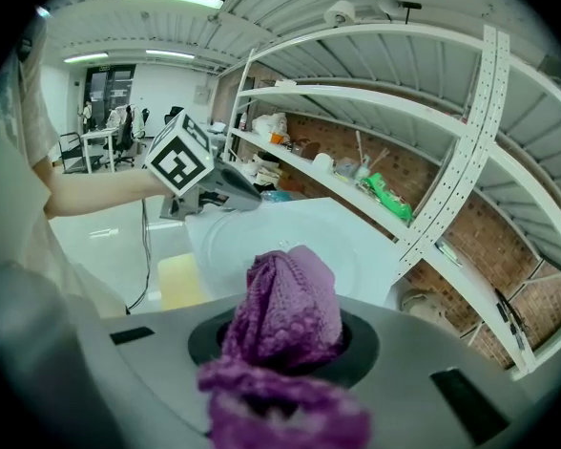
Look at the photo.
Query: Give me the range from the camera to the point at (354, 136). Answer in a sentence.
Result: It's 1051 mm away.
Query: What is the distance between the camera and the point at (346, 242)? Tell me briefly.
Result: Roughly 293 mm from the viewpoint.
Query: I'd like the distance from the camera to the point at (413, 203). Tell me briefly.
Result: Roughly 811 mm.
